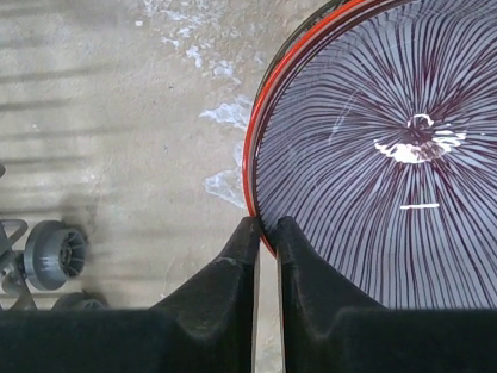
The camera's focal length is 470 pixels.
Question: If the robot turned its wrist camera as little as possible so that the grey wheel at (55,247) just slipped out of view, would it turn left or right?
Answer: right

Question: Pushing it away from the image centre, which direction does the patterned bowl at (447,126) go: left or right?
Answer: right

